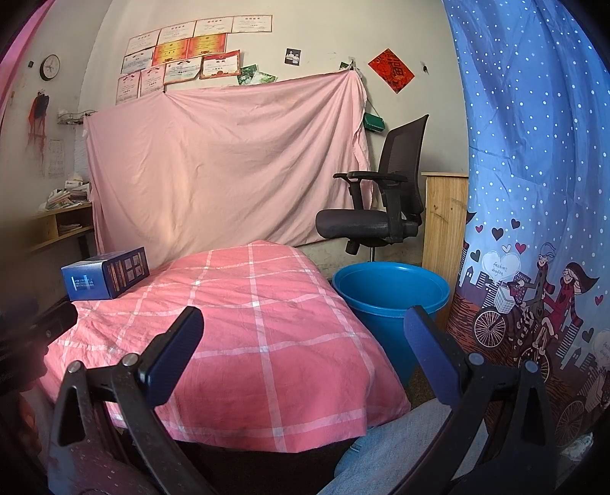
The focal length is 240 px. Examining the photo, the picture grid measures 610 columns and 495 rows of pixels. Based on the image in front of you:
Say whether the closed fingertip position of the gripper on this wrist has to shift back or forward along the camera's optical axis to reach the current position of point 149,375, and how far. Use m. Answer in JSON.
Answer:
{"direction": "back", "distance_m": 0.073}

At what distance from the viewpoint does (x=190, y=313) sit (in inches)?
3.79

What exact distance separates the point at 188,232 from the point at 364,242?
103.0 cm

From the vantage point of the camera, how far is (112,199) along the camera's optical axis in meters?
1.129

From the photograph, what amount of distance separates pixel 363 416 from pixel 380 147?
5.384 feet

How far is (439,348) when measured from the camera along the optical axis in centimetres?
7.0

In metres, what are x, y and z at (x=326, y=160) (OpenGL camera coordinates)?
(0.161, 0.514, -1.401)

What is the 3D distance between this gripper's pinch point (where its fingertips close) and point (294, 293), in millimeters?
236

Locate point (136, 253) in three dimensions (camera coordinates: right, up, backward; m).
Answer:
(-0.387, -0.026, -0.453)

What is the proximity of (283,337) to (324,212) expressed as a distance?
1.025 m

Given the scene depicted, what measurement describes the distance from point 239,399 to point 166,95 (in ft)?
5.404

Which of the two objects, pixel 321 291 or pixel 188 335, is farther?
pixel 321 291

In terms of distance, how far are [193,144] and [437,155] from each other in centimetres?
181.9

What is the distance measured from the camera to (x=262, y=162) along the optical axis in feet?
4.416

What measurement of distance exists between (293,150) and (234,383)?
136.6 cm

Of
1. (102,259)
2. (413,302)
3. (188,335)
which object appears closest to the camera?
(188,335)

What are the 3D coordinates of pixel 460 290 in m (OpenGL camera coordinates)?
(0.385, -0.115, -0.464)

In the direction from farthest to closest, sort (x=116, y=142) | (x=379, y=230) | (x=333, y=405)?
(x=116, y=142)
(x=379, y=230)
(x=333, y=405)

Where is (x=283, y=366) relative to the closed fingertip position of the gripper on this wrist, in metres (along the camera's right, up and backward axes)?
(-0.019, -0.090, -0.087)

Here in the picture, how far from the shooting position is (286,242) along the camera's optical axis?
1476mm

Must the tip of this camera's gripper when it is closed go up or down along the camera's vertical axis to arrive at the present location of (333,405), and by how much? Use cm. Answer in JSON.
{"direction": "down", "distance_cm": 11.1}

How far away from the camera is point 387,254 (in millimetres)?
1701

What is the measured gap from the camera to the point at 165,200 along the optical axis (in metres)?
1.255

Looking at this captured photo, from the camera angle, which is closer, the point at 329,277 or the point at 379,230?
the point at 379,230

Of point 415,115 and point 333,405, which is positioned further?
point 415,115

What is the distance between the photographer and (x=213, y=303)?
1.097ft

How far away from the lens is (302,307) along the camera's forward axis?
0.325 m
